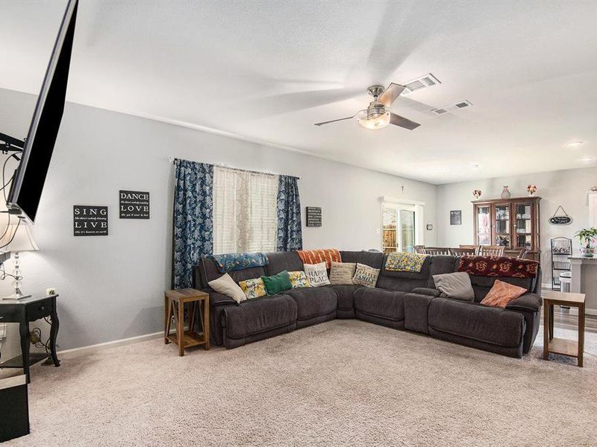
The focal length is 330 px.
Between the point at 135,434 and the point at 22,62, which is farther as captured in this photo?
the point at 22,62

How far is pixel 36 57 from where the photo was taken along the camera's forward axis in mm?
2749

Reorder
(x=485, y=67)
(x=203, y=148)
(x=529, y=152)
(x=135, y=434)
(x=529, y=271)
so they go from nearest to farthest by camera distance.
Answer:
(x=135, y=434) < (x=485, y=67) < (x=529, y=271) < (x=203, y=148) < (x=529, y=152)

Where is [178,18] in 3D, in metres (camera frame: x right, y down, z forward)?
(-0.78, -1.35, 2.22)

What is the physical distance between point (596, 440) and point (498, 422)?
53 cm

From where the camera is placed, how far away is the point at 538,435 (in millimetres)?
2039

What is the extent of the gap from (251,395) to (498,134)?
461 cm

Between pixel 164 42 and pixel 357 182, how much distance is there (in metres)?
4.97

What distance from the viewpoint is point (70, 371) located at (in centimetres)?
315

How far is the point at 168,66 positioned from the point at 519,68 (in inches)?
118

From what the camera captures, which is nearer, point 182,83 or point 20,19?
point 20,19

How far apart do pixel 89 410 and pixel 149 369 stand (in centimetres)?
70

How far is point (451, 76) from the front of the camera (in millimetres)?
2962

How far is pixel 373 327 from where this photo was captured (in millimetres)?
4365

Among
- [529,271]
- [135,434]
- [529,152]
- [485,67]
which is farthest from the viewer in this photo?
[529,152]

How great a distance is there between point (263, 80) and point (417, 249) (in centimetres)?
505

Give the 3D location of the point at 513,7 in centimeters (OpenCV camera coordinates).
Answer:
(135, -135, 203)

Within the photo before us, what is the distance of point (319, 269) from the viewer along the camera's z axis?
511cm

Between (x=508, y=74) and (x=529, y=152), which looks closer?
(x=508, y=74)

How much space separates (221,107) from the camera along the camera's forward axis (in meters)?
3.79

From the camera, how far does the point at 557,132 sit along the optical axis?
4533 mm

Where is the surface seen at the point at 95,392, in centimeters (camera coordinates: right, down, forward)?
(-161, 136, 272)

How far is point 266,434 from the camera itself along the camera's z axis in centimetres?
211
